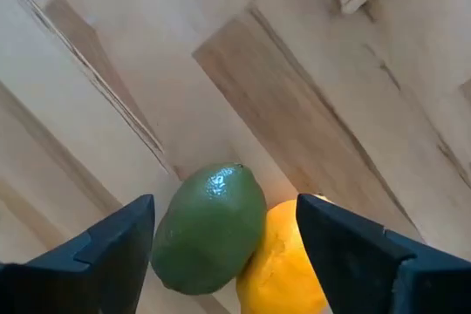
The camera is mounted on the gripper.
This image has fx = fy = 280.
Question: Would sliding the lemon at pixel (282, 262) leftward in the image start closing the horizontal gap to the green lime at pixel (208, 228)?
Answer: yes

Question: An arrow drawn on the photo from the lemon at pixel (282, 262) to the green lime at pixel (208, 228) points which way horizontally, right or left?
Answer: left

